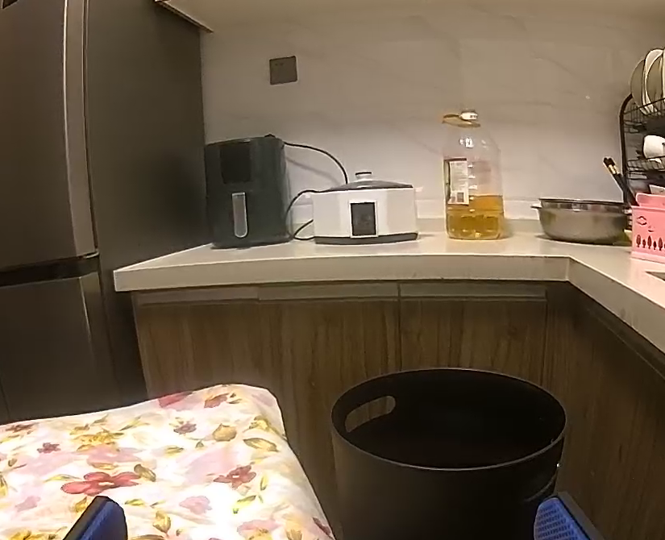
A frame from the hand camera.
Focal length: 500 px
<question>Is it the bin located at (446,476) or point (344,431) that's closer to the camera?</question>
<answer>the bin located at (446,476)</answer>
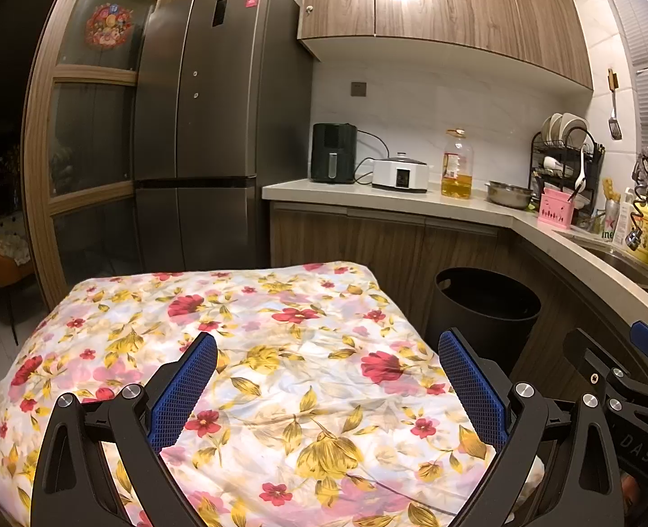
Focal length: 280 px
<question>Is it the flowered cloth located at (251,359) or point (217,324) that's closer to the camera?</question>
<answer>the flowered cloth located at (251,359)</answer>
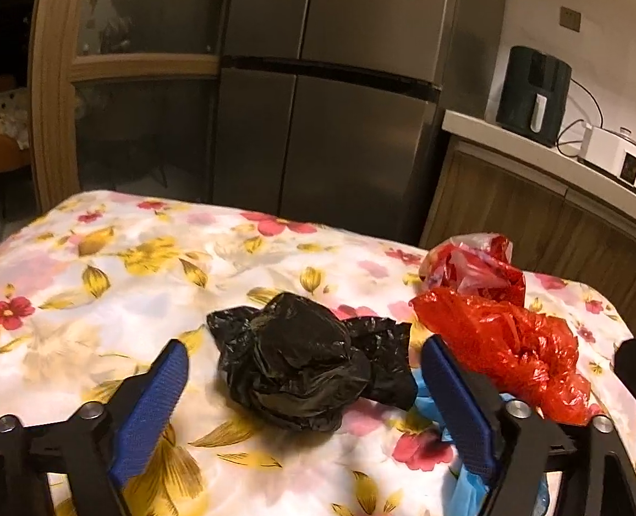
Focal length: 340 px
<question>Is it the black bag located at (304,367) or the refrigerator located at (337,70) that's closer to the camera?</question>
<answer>the black bag</answer>
